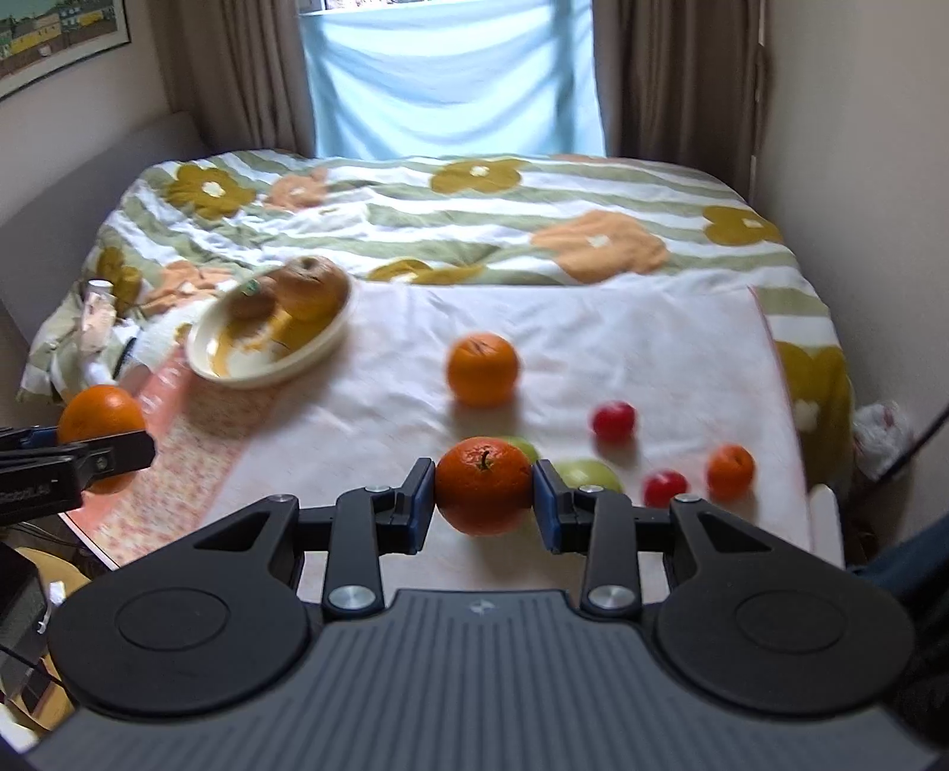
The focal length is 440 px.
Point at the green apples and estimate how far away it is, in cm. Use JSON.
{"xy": [591, 473], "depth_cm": 25.3}
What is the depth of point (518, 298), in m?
0.460
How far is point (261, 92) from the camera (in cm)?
130.0
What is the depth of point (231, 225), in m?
1.110
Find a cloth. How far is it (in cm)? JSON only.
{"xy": [692, 385], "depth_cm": 35.0}
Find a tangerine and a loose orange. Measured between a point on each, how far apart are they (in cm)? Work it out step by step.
Tangerine: pixel (484, 485), depth ≈ 12.8 cm
Loose orange: pixel (482, 369), depth ≈ 33.4 cm
Offset across the image ≈ 3.3 cm
Depth offset = 33.4 − 12.8 = 20.6 cm
Distance = √(offset across the image² + depth offset²) = √(3.3² + 20.6²) = 20.9 cm
